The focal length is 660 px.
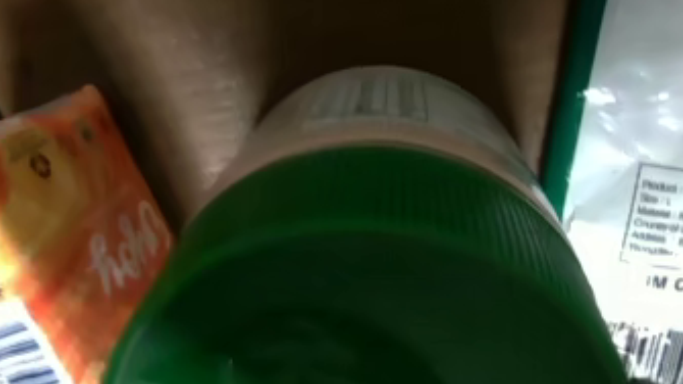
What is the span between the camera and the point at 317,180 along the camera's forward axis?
0.262 feet

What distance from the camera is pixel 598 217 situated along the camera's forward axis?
143 millimetres

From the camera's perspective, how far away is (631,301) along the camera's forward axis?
0.482 feet

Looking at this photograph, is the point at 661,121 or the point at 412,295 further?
the point at 661,121

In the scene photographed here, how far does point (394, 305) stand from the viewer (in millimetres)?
73

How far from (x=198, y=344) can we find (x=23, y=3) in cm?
10.7

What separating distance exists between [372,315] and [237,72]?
0.090 metres

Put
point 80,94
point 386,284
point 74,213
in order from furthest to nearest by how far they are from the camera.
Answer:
1. point 80,94
2. point 74,213
3. point 386,284

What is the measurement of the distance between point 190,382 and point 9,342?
0.057 m

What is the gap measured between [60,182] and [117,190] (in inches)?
0.65

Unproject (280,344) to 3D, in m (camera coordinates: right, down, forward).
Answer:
(-0.007, 0.017, 0.075)

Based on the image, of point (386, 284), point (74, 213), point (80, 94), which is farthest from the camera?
point (80, 94)

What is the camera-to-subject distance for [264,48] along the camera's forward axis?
146 mm

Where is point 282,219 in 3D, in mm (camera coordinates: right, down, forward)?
(-6, 3, 73)

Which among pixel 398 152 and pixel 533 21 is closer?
pixel 398 152

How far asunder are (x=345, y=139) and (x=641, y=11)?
74mm

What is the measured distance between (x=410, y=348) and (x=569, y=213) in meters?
0.082

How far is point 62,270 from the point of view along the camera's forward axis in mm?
119

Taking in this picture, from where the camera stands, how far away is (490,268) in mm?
71

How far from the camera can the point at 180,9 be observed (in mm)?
145

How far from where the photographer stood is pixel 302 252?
71mm

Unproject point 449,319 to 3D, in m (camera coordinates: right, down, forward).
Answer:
(0.012, 0.014, 0.073)

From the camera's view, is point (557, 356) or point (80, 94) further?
point (80, 94)
